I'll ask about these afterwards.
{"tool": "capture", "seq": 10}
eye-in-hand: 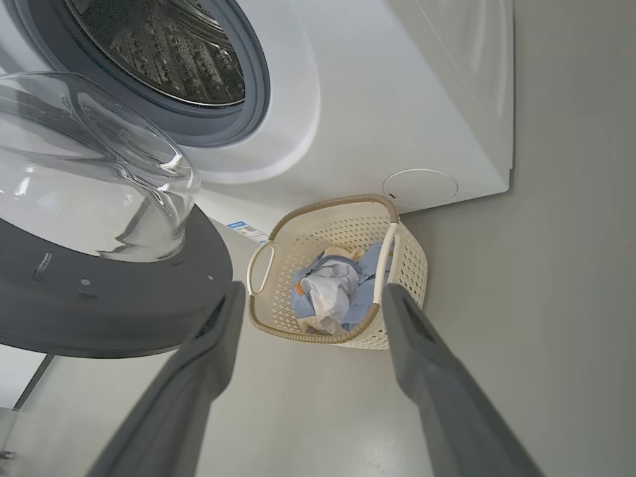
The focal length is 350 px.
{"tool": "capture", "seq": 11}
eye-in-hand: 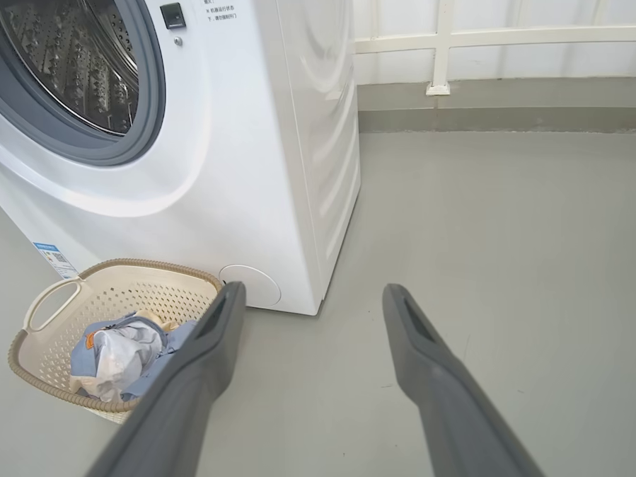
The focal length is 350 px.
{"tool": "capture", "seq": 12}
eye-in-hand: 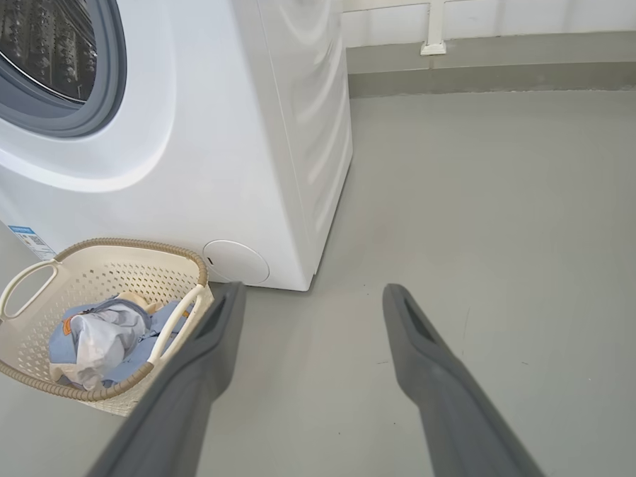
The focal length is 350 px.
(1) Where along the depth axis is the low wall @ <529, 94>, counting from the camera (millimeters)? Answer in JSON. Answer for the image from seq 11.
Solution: {"value_mm": 1012}
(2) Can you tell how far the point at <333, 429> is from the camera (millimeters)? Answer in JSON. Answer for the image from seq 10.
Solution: {"value_mm": 535}
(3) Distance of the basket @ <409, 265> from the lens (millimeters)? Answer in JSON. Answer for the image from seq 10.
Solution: {"value_mm": 460}
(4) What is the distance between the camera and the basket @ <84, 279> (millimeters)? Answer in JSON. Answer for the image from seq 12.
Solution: {"value_mm": 549}
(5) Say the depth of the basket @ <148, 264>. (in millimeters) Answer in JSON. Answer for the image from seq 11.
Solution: {"value_mm": 560}
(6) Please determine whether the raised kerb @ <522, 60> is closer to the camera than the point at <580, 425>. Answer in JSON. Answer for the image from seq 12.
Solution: {"value": false}
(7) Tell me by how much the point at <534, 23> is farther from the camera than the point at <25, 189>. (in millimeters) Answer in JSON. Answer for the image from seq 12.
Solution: {"value_mm": 487}
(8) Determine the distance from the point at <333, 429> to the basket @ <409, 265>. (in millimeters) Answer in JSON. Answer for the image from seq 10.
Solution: {"value_mm": 282}
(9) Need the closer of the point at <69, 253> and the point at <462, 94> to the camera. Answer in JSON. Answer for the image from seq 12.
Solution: {"value": "point at <69, 253>"}
